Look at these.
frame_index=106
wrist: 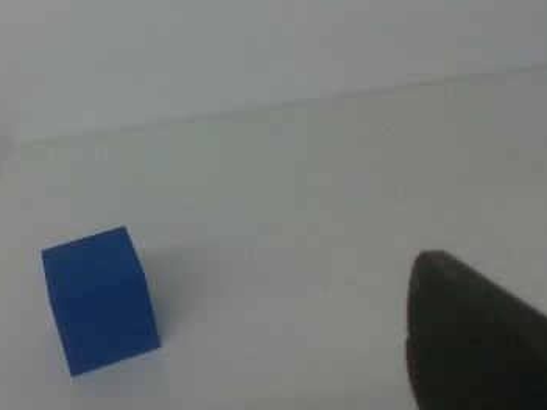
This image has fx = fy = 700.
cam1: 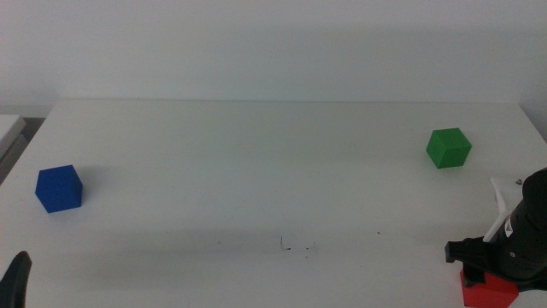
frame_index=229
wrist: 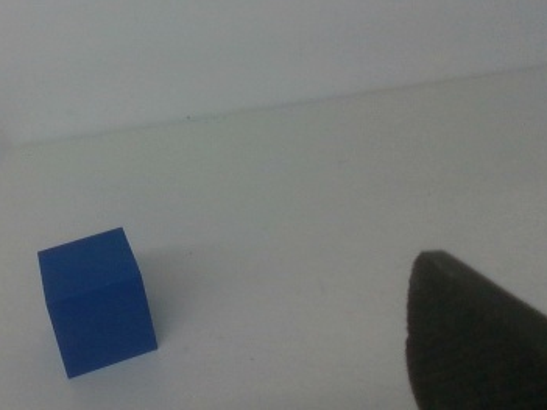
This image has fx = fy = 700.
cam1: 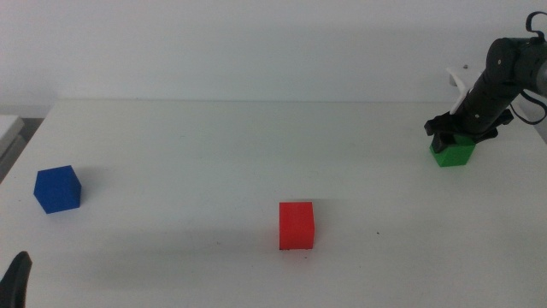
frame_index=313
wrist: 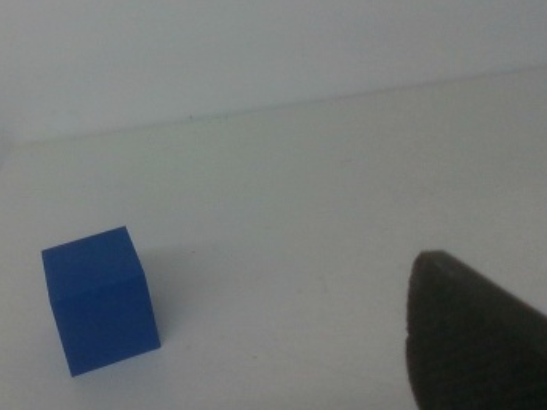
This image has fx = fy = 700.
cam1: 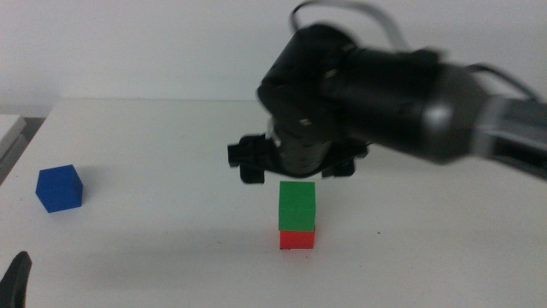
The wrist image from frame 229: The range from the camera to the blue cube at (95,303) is 14.1in.
